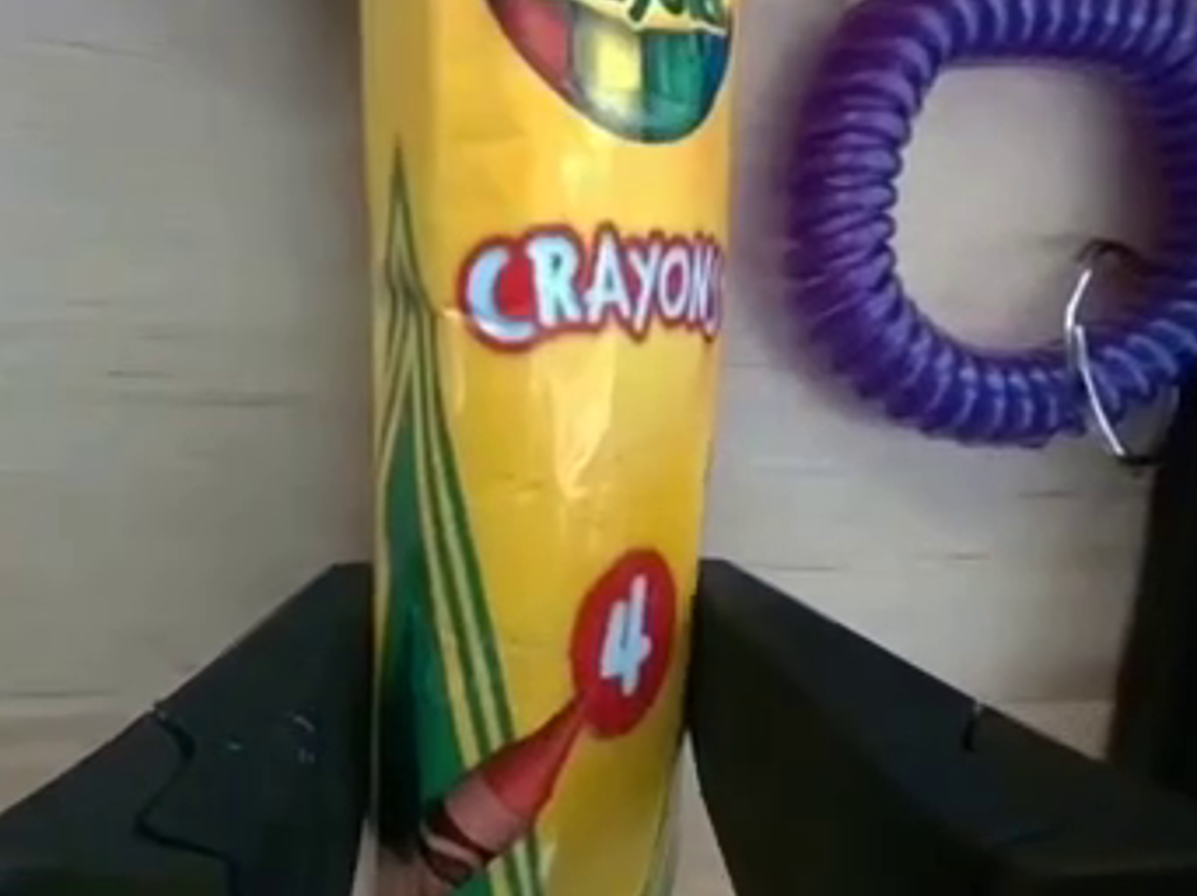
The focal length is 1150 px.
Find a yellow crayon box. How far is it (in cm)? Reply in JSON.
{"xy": [530, 411], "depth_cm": 8.7}
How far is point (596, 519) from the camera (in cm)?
9.1
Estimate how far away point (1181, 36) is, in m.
0.12
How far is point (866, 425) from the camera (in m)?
0.13
